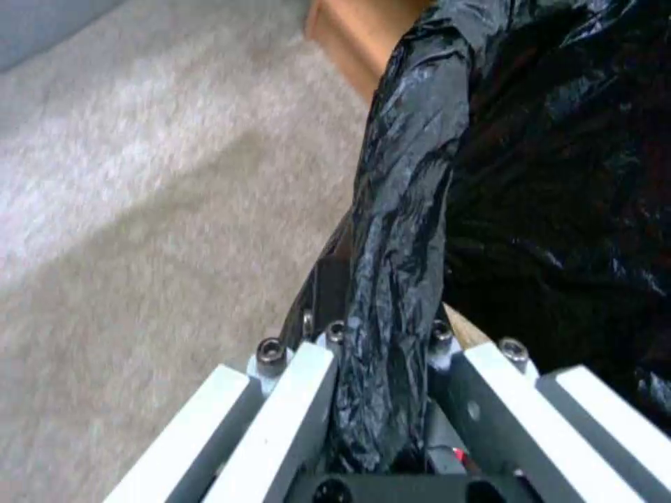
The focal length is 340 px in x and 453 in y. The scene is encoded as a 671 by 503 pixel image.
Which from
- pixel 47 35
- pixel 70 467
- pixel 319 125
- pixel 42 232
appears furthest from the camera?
pixel 319 125

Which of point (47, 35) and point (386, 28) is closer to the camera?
point (47, 35)

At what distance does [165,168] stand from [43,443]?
9.82 inches

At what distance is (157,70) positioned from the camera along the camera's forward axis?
478mm

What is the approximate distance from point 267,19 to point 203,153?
26.9 centimetres

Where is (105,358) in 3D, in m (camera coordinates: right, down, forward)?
(-0.224, 0.079, 0.329)

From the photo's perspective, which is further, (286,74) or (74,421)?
(286,74)

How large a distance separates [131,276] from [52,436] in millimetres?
126

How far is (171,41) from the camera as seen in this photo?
507mm

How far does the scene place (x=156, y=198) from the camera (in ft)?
1.343

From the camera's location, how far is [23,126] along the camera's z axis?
1.243 feet

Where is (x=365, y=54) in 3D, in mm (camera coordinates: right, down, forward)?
(52, -252, 577)

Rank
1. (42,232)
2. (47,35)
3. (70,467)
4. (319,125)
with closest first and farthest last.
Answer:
(70,467)
(42,232)
(47,35)
(319,125)

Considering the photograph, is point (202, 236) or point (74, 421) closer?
point (74, 421)

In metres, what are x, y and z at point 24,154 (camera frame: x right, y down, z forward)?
(-0.340, -0.080, 0.368)

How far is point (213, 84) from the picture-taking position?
1.667 ft

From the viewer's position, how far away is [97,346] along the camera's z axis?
330mm

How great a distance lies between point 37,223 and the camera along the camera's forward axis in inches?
13.74

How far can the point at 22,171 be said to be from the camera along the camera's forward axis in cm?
36.2

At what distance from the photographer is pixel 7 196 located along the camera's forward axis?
348mm

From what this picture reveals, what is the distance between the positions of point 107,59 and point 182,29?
11.8cm

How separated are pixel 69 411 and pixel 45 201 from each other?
0.173 meters

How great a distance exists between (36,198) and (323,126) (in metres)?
0.382
